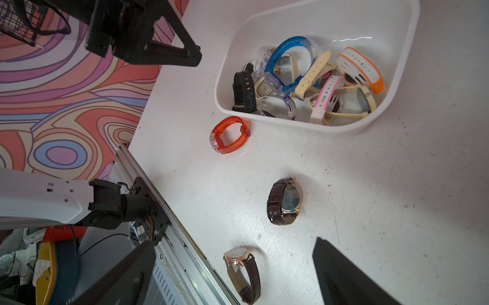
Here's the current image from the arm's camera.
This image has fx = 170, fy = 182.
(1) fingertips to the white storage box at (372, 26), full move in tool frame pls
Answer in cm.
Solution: right by 17.6 cm, then up by 12.6 cm, then forward by 20.9 cm
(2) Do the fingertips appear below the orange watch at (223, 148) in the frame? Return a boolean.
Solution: true
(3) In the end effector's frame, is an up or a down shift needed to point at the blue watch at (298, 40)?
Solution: up
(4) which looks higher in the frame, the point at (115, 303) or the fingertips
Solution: the fingertips
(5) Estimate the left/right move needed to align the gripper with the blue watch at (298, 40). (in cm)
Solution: right by 9.1 cm
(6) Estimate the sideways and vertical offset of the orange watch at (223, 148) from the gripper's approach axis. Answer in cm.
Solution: left by 2.9 cm, then down by 5.3 cm
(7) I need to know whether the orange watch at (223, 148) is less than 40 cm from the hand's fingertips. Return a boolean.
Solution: true
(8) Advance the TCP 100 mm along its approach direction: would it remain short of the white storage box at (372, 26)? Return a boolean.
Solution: true
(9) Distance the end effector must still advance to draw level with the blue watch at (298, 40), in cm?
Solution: about 24.5 cm
